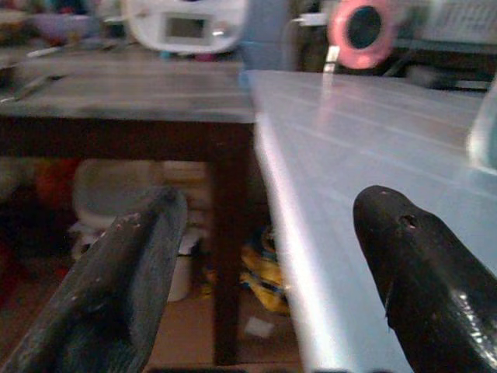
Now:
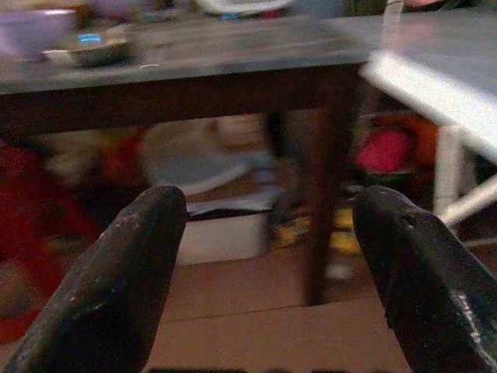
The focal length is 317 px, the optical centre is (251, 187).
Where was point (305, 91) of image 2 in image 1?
[195, 144]
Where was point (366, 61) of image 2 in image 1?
[253, 123]
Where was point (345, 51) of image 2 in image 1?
[234, 110]
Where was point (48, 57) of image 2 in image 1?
out of view
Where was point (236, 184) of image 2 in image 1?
hidden
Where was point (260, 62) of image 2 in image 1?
[140, 110]
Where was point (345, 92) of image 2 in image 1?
[238, 150]
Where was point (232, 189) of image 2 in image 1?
hidden
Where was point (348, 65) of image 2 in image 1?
[237, 124]
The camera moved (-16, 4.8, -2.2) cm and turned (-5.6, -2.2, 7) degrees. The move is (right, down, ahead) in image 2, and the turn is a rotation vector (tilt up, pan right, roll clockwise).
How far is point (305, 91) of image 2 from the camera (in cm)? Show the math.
In image 1: (195, 144)
Lens distortion: small
With the camera's turn undone = (195, 144) rotated by (5.6, 2.2, -7) degrees = (200, 119)
Parallax in x = 200 - 305 = -105 px
Pixels from centre = 200 - 251 = -51 px
Depth = (focal length * move right - pixels from centre * move ahead) / parallax = (317 * (-16) - (-51) * (-2.2)) / (-105) = (-5072 - 112.2) / (-105) = -5184.2 / (-105) = 49.4 cm
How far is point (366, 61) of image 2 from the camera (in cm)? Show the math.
In image 1: (253, 123)
Lens distortion: small
With the camera's turn undone = (253, 123) rotated by (5.6, 2.2, -7) degrees = (255, 90)
Parallax in x = 255 - 366 = -111 px
Pixels from centre = 255 - 251 = 4 px
Depth = (focal length * move right - pixels from centre * move ahead) / parallax = (317 * (-16) - 4 * (-2.2)) / (-111) = (-5072 - (-8.8)) / (-111) = -5063.2 / (-111) = 45.6 cm
